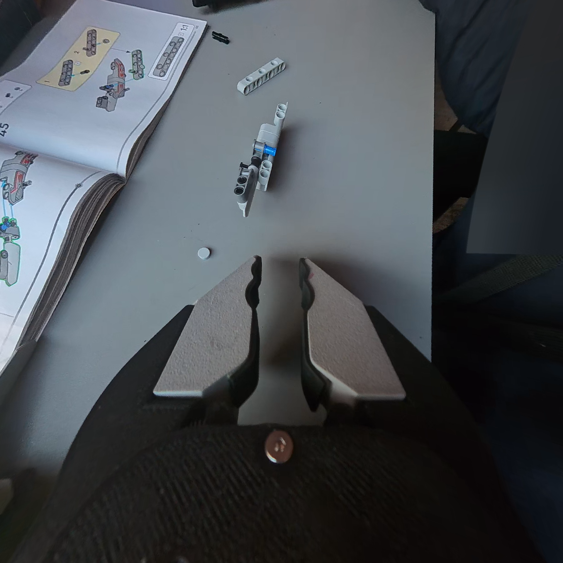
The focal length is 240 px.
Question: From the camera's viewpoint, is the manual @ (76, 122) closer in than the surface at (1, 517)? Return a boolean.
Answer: false

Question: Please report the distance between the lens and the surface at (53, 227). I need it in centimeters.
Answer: That's 13.9 centimeters.

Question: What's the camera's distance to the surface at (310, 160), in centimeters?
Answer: Looks like 19.7 centimeters.

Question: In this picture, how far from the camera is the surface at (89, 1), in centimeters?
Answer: Somewhere near 23.1 centimeters.

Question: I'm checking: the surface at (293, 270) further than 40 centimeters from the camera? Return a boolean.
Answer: false

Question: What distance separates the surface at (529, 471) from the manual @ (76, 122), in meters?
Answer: My estimate is 0.367 meters.

